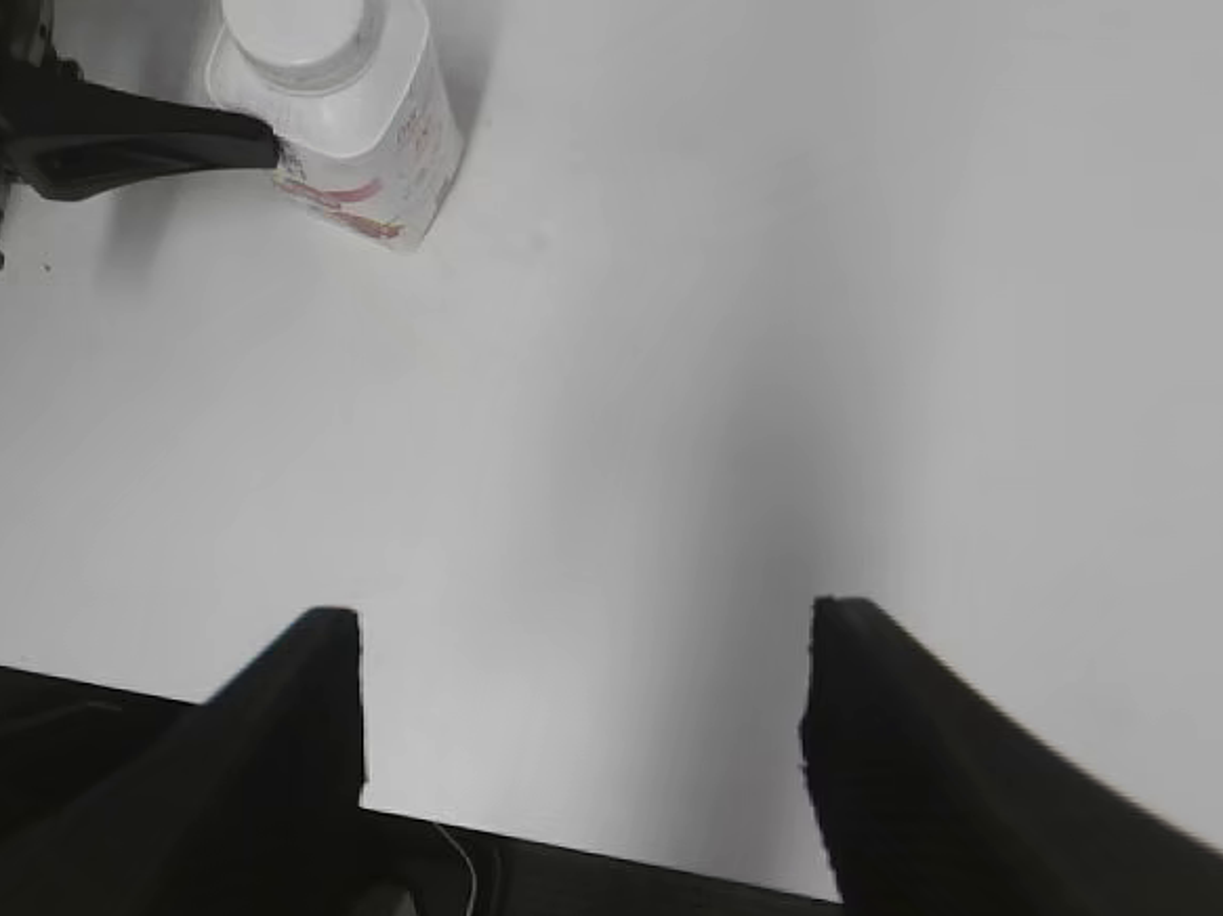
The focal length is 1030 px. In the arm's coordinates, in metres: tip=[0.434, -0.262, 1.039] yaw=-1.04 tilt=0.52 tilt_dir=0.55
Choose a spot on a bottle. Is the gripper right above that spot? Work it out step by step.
Bottle: pixel (364, 127)
Going straight down, the gripper lands at: (583, 601)
Error right in the image ≈ -0.063 m
Error up in the image ≈ 0.142 m
Image right, in the arm's axes = (cos(yaw), sin(yaw)) = (cos(-1.04), sin(-1.04)) = (0.506, -0.862)
Image up, in the arm's axes = (-sin(yaw), cos(yaw)) = (0.862, 0.506)
Move = error right · image right + error up · image up = -0.063 · (0.506, -0.862) + 0.142 · (0.862, 0.506) = (0.091, 0.126) m
New position = tip + move = (0.434, -0.262) + (0.091, 0.126) = (0.525, -0.136) m
Distance to move = √(0.091² + 0.126²) = 0.155 m
Lined up (within 0.02 m)? 0.155 ≥ 0.02, so no
